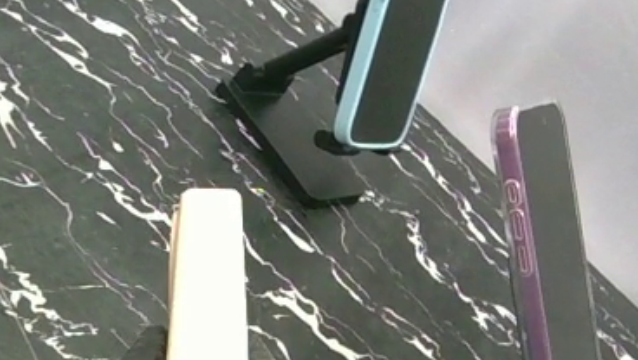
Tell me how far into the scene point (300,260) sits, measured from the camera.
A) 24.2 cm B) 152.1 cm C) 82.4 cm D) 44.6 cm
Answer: D) 44.6 cm
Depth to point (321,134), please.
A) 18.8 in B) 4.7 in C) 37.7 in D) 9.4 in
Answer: A) 18.8 in
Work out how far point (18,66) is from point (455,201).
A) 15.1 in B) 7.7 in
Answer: A) 15.1 in
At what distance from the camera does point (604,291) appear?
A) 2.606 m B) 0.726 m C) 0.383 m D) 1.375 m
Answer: B) 0.726 m
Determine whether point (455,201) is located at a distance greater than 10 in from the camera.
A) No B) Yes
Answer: B) Yes
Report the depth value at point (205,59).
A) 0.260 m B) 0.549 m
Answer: B) 0.549 m
